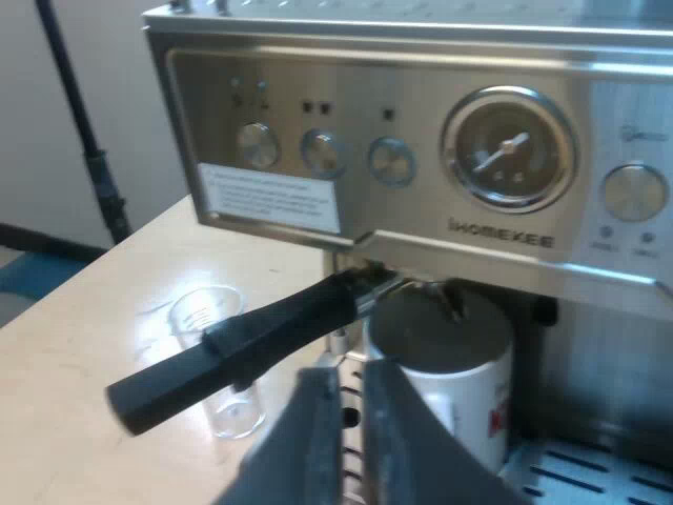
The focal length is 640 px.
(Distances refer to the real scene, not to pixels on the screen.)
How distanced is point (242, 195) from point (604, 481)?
26.4cm

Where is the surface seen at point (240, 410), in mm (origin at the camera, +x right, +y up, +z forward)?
(-80, -110, 484)

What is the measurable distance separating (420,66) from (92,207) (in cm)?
174.5

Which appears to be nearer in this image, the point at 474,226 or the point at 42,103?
the point at 474,226

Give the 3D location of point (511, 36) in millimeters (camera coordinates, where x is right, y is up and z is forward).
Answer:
(53, 73, 206)

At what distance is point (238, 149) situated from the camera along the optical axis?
0.916 ft

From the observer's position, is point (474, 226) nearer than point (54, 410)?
Yes

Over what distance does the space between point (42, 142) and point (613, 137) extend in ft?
5.88

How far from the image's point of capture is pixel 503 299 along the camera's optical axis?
375 millimetres

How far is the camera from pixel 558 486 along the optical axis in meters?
0.38

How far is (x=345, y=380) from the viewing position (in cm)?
45.9

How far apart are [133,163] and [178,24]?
1392mm

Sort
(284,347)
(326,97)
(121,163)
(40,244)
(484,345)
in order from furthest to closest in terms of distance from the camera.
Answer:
(40,244)
(121,163)
(484,345)
(284,347)
(326,97)

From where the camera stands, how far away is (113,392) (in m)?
0.27

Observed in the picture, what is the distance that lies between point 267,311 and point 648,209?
166 mm

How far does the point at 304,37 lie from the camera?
0.24m

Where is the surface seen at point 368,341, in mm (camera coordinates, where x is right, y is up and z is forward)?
(12, -42, 347)

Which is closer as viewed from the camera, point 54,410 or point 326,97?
point 326,97

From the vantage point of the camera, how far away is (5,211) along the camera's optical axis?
2.02 meters

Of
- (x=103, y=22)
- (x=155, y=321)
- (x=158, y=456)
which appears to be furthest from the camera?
(x=103, y=22)

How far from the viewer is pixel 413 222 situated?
0.26m

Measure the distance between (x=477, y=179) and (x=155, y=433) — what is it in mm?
374

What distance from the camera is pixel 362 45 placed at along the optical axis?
228 millimetres
